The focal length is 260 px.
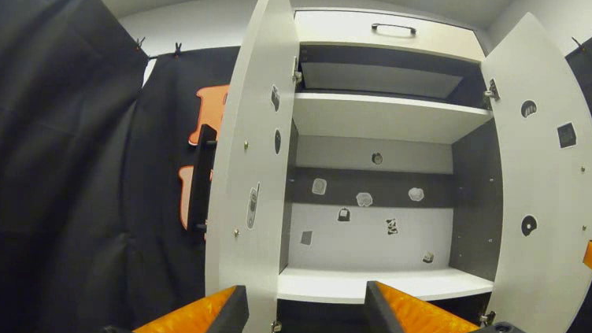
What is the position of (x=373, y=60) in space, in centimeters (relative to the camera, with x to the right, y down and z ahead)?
(19.5, -31.0, 57.1)

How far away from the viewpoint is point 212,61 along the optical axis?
108.4 cm

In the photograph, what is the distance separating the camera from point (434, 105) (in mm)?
468

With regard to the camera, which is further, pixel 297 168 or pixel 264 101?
pixel 297 168

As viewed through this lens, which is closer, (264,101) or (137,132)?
(264,101)

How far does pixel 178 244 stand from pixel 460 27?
1282 mm

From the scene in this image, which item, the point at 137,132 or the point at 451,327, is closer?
the point at 451,327

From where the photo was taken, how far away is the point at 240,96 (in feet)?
0.744

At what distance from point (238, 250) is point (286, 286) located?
29.0cm

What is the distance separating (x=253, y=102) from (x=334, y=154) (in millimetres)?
487

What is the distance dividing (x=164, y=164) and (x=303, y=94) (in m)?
0.700

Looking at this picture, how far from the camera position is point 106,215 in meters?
0.681

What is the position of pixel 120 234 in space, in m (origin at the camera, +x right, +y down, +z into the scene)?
(-0.637, 0.270, 0.720)

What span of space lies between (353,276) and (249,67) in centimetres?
56.1

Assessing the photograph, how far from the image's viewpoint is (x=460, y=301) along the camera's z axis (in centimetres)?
47.2

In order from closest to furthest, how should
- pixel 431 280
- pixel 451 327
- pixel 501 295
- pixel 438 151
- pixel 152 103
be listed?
pixel 451 327 < pixel 501 295 < pixel 431 280 < pixel 438 151 < pixel 152 103

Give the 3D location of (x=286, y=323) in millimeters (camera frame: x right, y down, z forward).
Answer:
(-33, 512, 592)

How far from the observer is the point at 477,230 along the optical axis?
480mm

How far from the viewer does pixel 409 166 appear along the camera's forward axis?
0.679 metres

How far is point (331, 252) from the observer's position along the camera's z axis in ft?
2.185

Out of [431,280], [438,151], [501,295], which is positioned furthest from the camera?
[438,151]

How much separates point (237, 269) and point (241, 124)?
0.159m

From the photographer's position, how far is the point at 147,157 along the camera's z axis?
34.75 inches
